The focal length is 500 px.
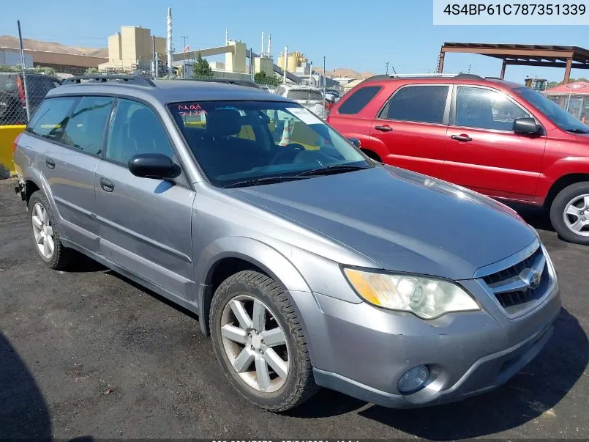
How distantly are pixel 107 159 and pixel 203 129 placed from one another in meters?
0.88

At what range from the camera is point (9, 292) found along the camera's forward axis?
13.9ft

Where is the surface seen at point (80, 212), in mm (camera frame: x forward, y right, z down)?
(3977, -1695, -64)

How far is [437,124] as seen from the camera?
21.4 ft

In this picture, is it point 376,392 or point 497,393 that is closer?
point 376,392

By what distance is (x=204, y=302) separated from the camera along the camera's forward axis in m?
2.97

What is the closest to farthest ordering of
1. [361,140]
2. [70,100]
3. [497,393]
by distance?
[497,393]
[70,100]
[361,140]

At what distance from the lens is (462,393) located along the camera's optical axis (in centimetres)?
227

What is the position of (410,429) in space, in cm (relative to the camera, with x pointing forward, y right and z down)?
(261, 60, 108)

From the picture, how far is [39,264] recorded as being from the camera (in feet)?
16.0

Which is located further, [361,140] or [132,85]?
[361,140]

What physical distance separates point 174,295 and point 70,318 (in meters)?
1.09

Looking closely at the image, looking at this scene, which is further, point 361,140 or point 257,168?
point 361,140

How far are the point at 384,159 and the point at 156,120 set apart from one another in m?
4.09

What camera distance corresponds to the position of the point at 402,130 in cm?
668

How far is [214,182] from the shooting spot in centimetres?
297

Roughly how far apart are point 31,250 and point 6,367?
2454mm

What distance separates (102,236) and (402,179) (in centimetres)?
225

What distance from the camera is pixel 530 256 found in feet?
8.81

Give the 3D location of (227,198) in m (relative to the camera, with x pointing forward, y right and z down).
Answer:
(2.81, -0.37, -0.13)

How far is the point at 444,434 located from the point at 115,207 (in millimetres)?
2541

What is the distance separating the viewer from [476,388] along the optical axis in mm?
2296

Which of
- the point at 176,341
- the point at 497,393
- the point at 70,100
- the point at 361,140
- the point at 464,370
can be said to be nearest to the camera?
the point at 464,370
